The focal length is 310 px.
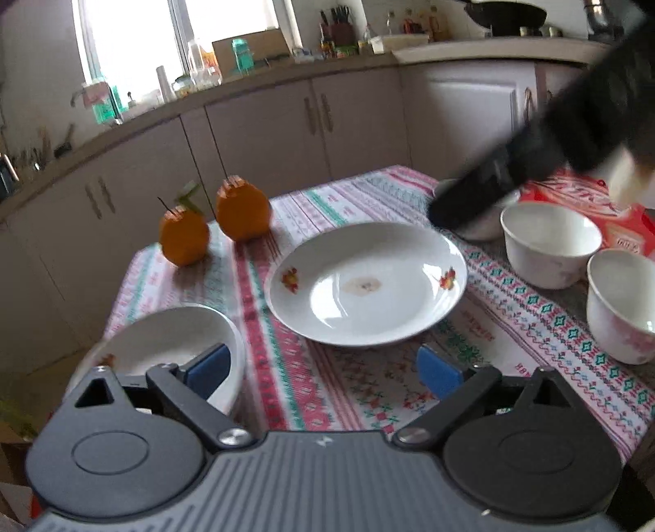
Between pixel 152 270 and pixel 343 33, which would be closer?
pixel 152 270

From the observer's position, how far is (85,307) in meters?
0.962

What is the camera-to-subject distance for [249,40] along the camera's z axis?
3.563ft

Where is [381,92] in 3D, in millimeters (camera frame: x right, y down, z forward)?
(221, -711, 1016)

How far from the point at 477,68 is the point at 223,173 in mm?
894

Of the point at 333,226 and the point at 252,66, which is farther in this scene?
the point at 252,66

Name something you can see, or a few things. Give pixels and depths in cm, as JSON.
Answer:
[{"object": "single white plate", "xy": [364, 282], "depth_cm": 30.1}]

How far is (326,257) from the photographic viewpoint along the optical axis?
32.9 centimetres

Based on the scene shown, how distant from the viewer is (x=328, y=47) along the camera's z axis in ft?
3.878

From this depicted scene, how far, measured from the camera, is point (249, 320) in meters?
0.292

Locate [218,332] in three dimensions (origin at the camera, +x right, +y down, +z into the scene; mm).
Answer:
(-89, 48, 244)

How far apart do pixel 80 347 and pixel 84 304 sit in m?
0.251

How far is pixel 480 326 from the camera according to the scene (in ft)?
0.743

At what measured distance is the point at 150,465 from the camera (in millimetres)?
42

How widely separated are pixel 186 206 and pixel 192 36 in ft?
4.465

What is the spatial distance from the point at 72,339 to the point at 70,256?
0.412 meters

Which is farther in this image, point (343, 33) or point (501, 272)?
point (343, 33)

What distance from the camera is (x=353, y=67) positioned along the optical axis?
90.7 cm
